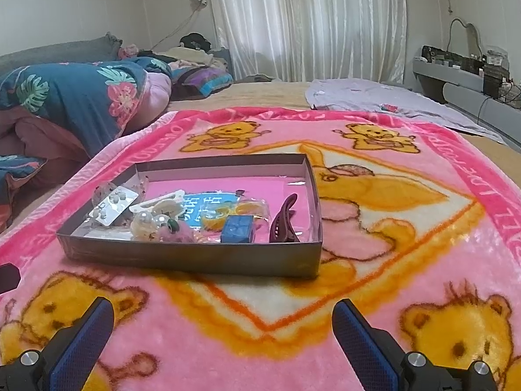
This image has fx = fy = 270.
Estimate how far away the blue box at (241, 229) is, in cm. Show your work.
Physical size ≈ 3.1 cm
Endpoints: (223, 229), (254, 229)
Size in pixels = 254 - 223 = 31 px
Distance = focal length * physical size / size in pixels = 270 * 3.1 / 31 = 27.0 cm
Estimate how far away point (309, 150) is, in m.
0.496
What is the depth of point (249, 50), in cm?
232.7
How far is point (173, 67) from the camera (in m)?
1.694
